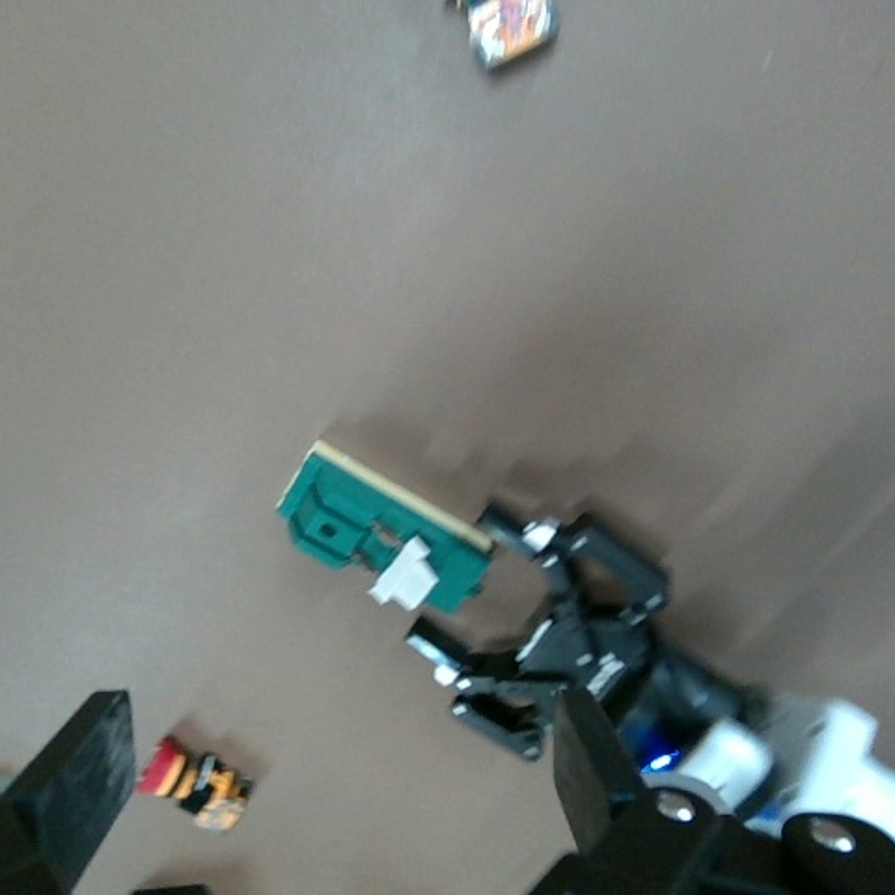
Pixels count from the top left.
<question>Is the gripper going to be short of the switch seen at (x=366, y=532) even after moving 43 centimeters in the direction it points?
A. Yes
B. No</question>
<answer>B.</answer>
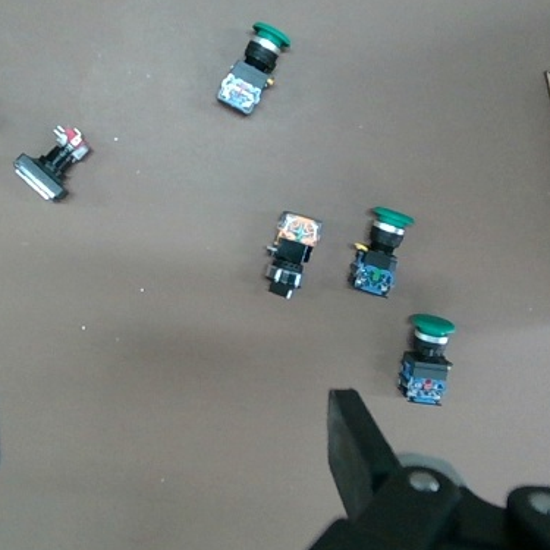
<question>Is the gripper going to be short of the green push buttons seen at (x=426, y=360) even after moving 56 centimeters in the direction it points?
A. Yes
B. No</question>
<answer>B.</answer>
